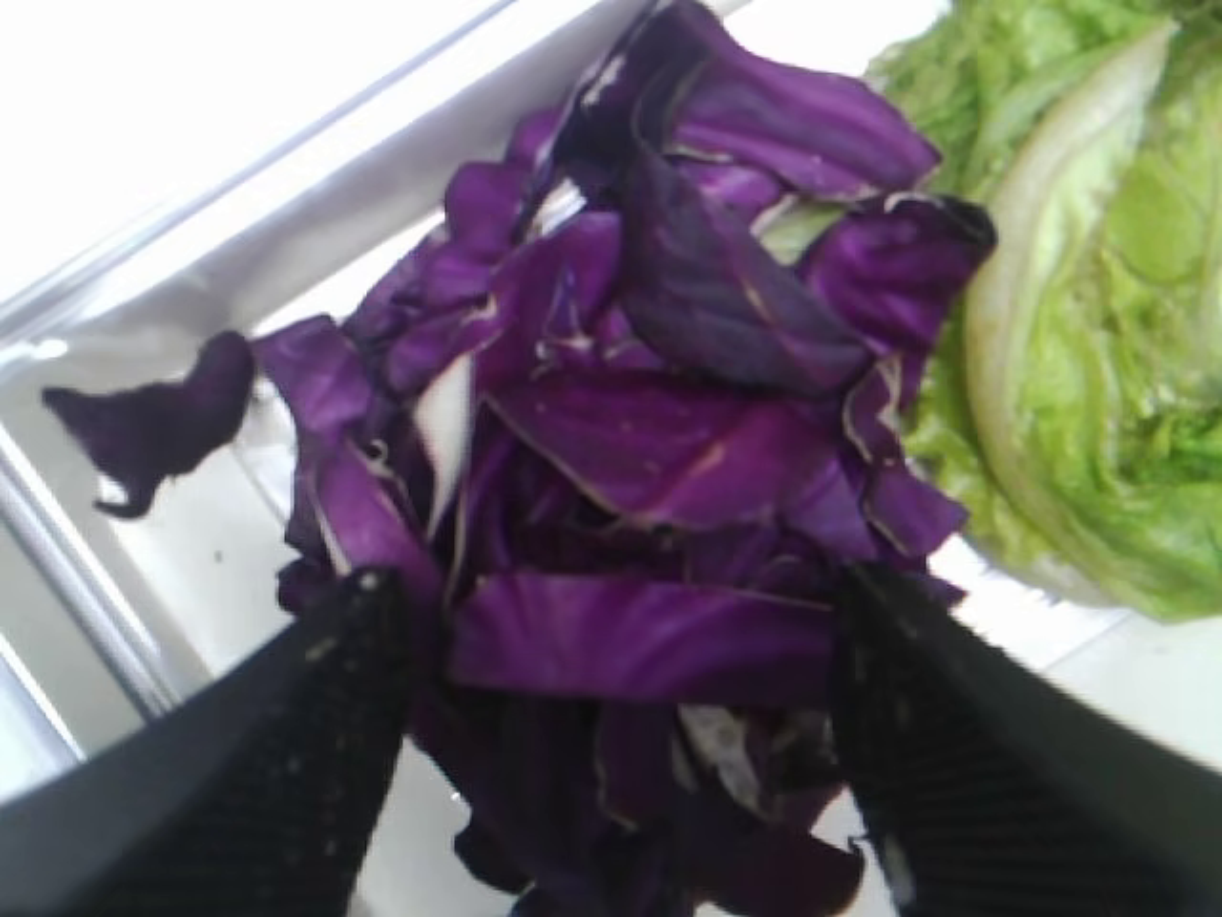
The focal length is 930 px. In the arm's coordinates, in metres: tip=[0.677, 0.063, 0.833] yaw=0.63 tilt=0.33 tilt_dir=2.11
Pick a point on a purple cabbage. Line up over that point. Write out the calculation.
Purple cabbage: pixel (650, 480)
Spot straight below the gripper: (619, 622)
Offset right in the picture: about 0.004 m
Offset up in the picture: about 0.019 m
Picture right, in the arm's axes = (cos(yaw), sin(yaw)) = (cos(0.63), sin(0.63)) = (0.808, 0.589)
Picture up, in the arm's axes = (-sin(yaw), cos(yaw)) = (-0.589, 0.808)
Move = offset right * picture right + offset up * picture up = 0.004 * (0.808, 0.589) + 0.019 * (-0.589, 0.808) = (-0.008, 0.018) m
Goal = tip + move = (0.677, 0.063) + (-0.008, 0.018) = (0.669, 0.081) m
Distance to move = sqrt((-0.008)^2 + 0.018^2) = 0.01970 m
Lined up before the move (within 0.02 m)? 0.01970 < 0.02, so yes
